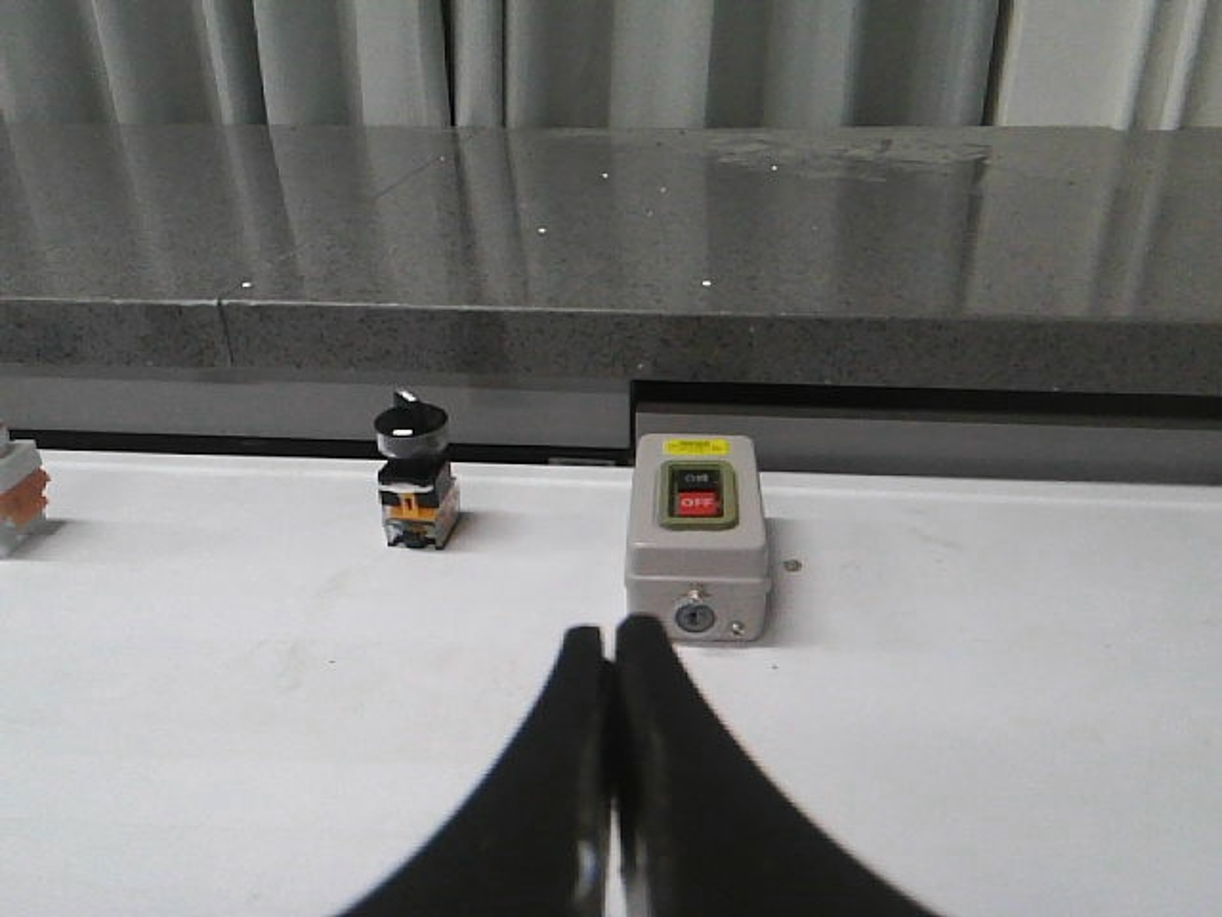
1. Planning a pinch grasp on the grey switch box: how wide is it?
5.5 cm
2. i need the depth for the grey switch box
38.2 cm
